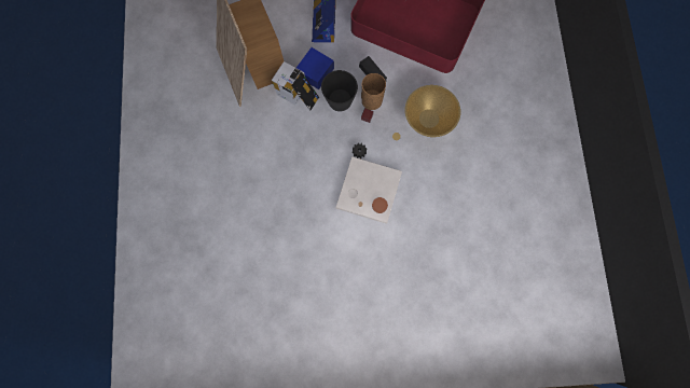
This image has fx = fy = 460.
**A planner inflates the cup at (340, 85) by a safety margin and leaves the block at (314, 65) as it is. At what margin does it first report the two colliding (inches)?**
approximately 1 inch

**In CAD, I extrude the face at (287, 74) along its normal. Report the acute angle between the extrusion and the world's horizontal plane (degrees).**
approximately 90 deg

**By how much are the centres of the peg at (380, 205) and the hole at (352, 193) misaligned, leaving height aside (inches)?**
approximately 3 inches

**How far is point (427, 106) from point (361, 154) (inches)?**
approximately 8 inches

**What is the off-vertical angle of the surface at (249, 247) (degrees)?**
approximately 90 deg

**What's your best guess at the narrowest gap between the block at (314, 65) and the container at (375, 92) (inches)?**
approximately 4 inches

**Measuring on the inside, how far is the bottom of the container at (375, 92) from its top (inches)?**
approximately 3 inches

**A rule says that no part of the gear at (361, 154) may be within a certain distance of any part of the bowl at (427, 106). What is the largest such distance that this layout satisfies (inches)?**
approximately 5 inches

